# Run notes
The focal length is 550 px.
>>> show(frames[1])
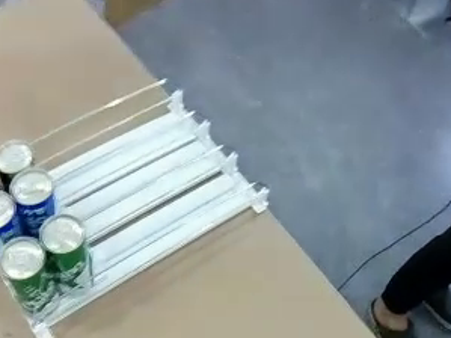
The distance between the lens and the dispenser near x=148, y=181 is 80.5 cm.
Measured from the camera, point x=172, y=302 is 70.6 cm away.
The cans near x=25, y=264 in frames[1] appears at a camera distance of 56.3 cm.
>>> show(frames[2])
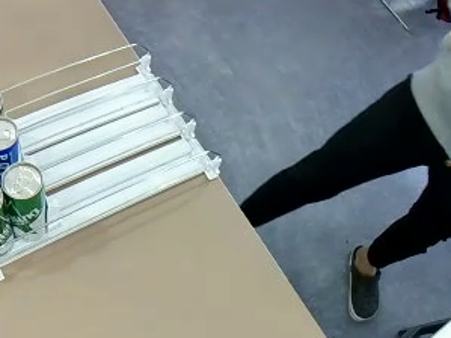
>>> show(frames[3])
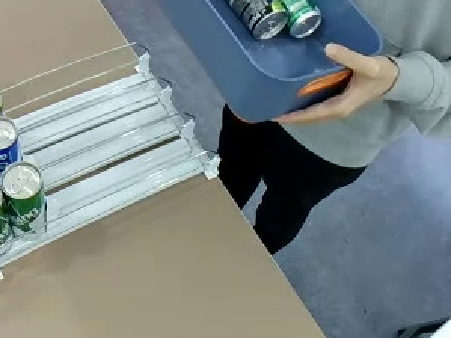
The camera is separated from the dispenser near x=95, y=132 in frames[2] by 83.8 cm.
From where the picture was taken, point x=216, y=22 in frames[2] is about 228.9 cm away.
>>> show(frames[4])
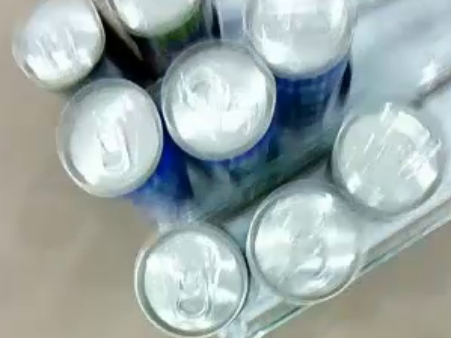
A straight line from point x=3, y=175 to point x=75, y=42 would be 18.2 cm long.
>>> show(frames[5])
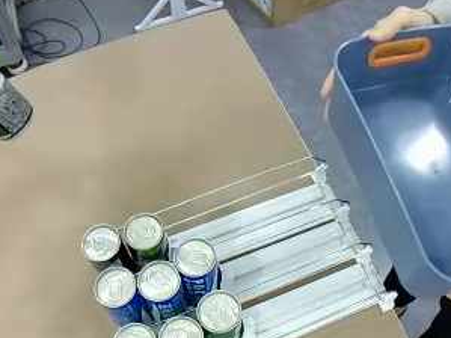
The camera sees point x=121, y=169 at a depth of 87.7 cm.
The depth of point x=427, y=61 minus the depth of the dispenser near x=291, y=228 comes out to -16.4 cm.
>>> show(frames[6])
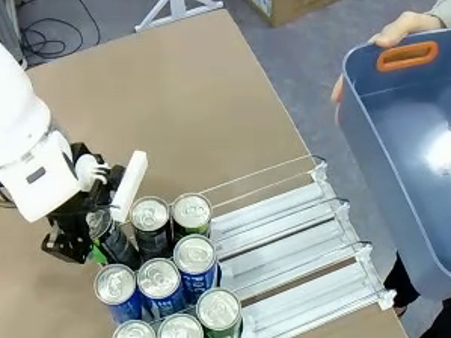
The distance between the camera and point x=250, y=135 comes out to 90.3 cm.
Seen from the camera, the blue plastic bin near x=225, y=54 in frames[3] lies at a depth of 61.0 cm.
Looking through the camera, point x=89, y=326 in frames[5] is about 74.1 cm away.
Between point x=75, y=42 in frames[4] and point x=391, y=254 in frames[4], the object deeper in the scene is point x=391, y=254 in frames[4].
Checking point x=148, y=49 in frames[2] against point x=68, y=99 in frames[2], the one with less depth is point x=68, y=99 in frames[2].
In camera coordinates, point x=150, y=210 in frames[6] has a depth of 68.1 cm.
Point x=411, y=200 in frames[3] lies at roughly 207.4 cm from the camera.
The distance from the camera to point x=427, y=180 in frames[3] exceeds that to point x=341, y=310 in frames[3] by 39.1 cm.
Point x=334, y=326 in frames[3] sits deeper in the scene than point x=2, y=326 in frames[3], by 106.1 cm.
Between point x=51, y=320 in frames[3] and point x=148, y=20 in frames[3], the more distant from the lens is point x=148, y=20 in frames[3].
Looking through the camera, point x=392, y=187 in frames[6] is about 52.7 cm away.
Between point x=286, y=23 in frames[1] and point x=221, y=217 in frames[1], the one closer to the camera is point x=221, y=217 in frames[1].
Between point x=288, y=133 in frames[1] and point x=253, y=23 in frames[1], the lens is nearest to point x=288, y=133 in frames[1].
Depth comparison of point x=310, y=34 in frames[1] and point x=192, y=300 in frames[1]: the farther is point x=310, y=34 in frames[1].
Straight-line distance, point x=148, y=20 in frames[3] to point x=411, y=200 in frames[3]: 129.2 cm.
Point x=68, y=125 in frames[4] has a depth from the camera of 25.8 cm.
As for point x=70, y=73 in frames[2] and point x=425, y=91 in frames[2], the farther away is point x=425, y=91 in frames[2].
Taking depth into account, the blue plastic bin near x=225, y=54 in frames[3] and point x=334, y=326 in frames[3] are 133.8 cm apart.
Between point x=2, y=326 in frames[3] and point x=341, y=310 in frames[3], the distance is 132.5 cm.
